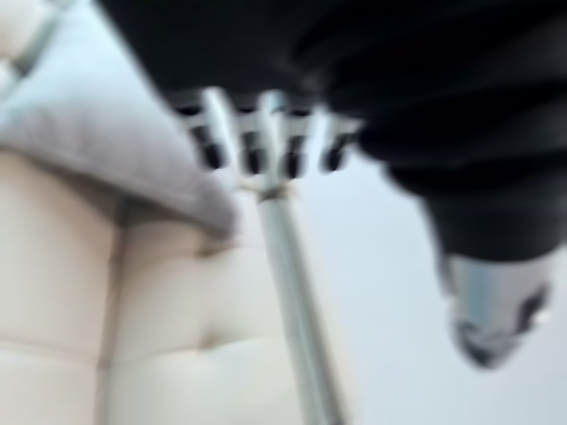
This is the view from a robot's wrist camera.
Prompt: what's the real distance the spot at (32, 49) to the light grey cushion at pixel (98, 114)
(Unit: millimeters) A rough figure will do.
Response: Roughly 235 millimetres.

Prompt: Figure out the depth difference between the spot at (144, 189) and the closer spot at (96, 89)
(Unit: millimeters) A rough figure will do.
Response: Roughly 71 millimetres.

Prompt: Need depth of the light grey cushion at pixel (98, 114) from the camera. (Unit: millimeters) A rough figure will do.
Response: Roughly 359 millimetres.

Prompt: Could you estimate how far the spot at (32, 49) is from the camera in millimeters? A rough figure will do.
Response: Roughly 434 millimetres.

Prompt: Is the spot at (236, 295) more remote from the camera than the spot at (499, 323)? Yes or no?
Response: Yes.

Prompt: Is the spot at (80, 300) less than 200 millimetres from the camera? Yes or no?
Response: No.

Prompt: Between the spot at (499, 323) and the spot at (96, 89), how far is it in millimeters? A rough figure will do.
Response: Roughly 507 millimetres.

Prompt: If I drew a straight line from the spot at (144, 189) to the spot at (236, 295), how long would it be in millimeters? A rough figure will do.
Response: Roughly 257 millimetres.

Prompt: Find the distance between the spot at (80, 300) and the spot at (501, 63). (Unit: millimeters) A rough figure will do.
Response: Roughly 533 millimetres.

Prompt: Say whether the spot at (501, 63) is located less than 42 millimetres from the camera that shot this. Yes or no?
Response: No.

